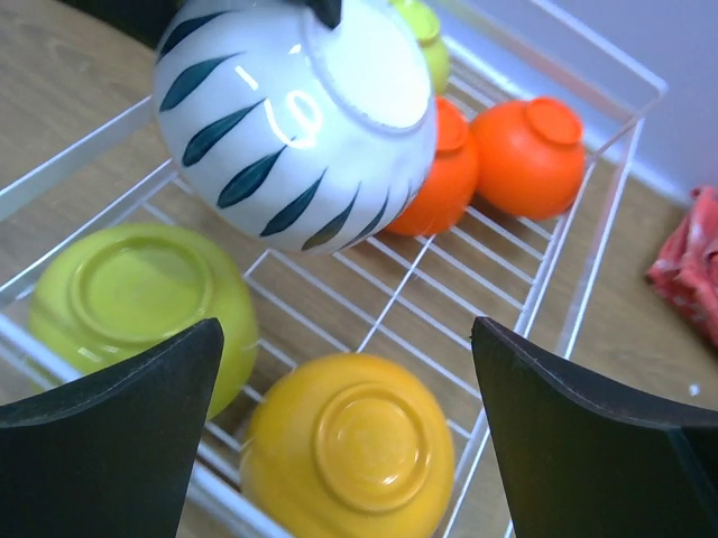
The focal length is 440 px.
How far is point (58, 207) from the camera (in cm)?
30.6
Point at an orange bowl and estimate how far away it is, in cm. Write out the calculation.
Pixel: (532, 157)
Opposite edges: (523, 101), (536, 218)
Span in the image = sqrt((536 - 523)**2 + (218 - 101)**2) = 118 px
True span ~ 9.4 cm
Depth = focal length * true span / span in the image = 440 * 9.4 / 118 = 35.1 cm
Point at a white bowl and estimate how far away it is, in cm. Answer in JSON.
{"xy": [297, 123], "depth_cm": 12.7}
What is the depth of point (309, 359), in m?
0.303
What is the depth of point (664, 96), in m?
0.469
